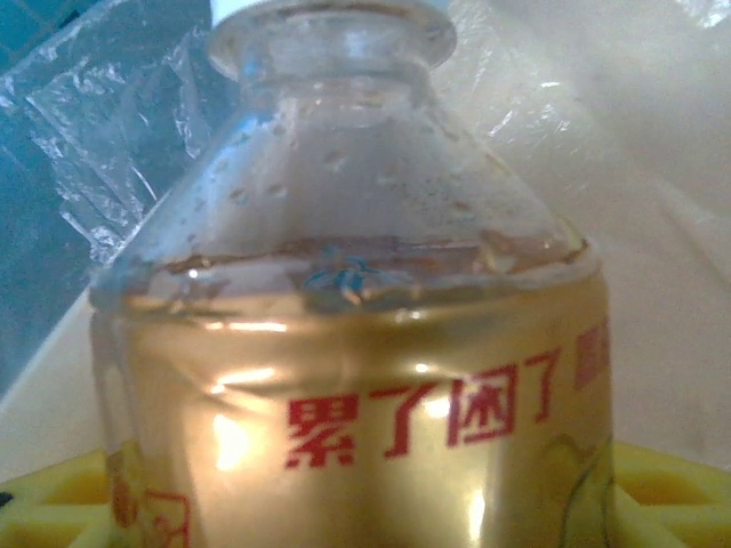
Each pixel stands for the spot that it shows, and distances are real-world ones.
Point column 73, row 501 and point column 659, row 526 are 8 centimeters apart.
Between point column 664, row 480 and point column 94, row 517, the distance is 8 centimeters.
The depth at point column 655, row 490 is 7 centimeters.
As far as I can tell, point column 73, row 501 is 7 centimeters from the camera.
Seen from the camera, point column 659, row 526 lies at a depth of 5 centimeters.
